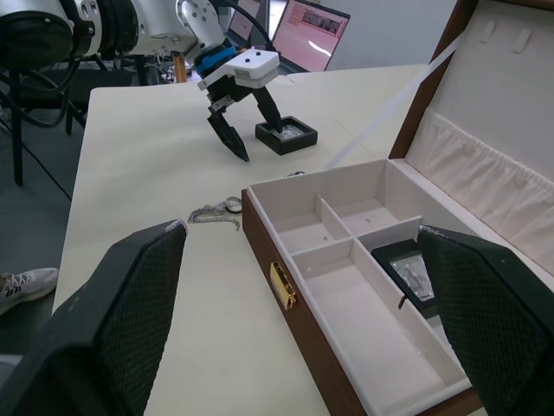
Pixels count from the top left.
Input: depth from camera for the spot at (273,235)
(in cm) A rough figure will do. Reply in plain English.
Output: The z-distance from the camera to the spot at (273,235) is 27 cm.
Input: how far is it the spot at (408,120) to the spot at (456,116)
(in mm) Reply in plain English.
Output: The real-world distance between the spot at (408,120) and the spot at (456,116) is approximately 47 mm.
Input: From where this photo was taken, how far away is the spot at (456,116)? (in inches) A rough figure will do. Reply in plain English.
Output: Seen from the camera, the spot at (456,116) lies at a depth of 13 in.
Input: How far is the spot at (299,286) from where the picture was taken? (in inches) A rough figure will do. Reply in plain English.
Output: The distance between the lens and the spot at (299,286) is 9 in.
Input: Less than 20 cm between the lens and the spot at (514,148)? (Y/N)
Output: N.
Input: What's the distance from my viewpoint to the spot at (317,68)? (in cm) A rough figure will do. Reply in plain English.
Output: The spot at (317,68) has a depth from the camera of 107 cm.
